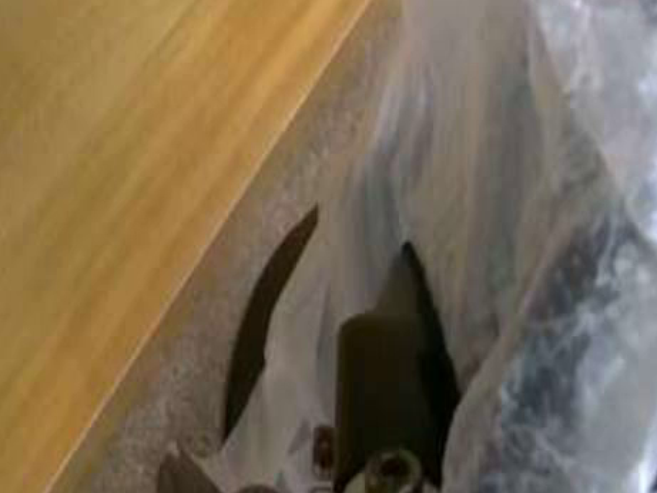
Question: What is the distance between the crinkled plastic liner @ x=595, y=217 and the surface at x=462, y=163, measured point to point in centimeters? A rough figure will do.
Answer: 4 centimetres

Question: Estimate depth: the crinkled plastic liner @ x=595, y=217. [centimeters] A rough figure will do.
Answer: 9 centimetres

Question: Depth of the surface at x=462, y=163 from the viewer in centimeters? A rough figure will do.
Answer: 12 centimetres

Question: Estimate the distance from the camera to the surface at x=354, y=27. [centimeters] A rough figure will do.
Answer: 38 centimetres

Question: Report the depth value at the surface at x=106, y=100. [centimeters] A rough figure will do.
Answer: 32 centimetres

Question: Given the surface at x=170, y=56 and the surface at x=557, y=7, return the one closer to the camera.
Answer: The surface at x=557, y=7

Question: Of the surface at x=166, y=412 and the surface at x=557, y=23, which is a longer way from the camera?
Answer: The surface at x=166, y=412

